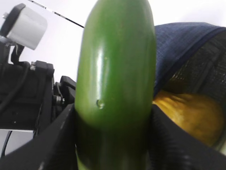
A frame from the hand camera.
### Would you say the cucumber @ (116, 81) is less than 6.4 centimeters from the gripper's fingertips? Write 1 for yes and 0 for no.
1

